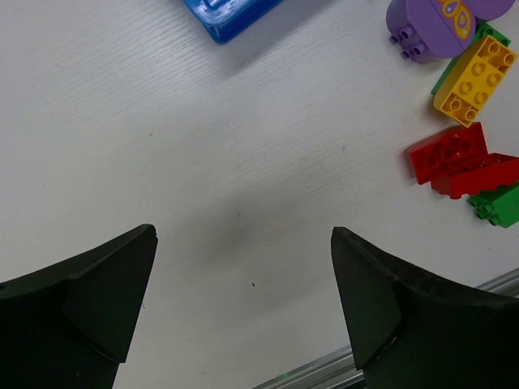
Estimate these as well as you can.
the blue tray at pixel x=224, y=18 forward offset from the gripper tips along the gripper's pointing direction - 11.1 cm
the blue tray side relative to gripper (left/right) - left
